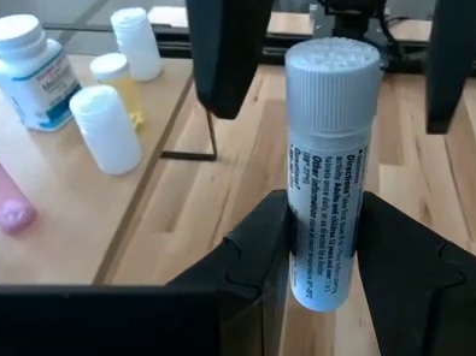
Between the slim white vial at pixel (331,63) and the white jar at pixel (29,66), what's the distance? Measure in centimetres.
Best guess: 30.1 cm.

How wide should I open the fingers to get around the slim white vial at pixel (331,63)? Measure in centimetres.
Roughly 1.8 cm.

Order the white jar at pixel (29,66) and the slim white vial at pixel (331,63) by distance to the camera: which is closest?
Pretty sure it's the slim white vial.

